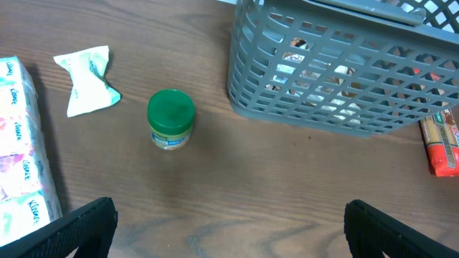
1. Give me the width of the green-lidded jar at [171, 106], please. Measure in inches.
Around 2.4 in, I'd say.
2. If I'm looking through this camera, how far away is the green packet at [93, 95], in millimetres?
Estimated at 364 mm.
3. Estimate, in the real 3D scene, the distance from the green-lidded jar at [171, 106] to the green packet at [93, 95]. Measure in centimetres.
~13.7 cm
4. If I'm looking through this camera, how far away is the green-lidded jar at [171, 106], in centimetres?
Close to 33.1 cm.
